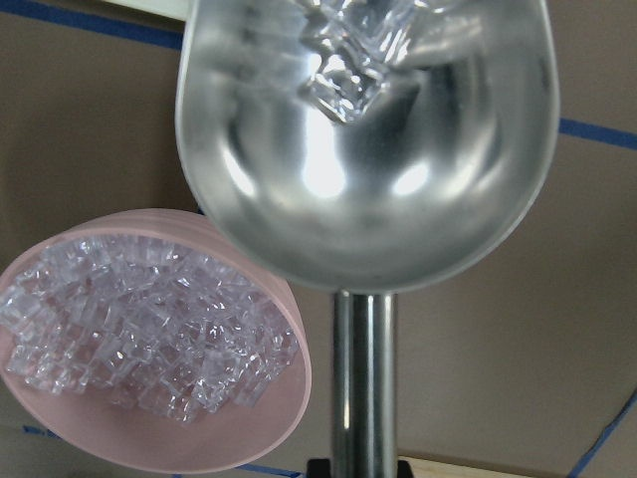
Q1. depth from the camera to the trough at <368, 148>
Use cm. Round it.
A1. Roughly 14 centimeters

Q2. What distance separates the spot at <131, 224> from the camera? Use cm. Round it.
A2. Roughly 25 centimeters

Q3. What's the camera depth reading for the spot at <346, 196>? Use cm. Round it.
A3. Roughly 13 centimeters

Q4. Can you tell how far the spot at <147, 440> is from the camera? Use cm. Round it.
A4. Roughly 35 centimeters

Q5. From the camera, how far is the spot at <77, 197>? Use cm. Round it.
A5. Roughly 34 centimeters

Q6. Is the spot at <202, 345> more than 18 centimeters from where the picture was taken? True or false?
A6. True

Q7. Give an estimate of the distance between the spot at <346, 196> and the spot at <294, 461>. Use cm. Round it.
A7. Roughly 42 centimeters

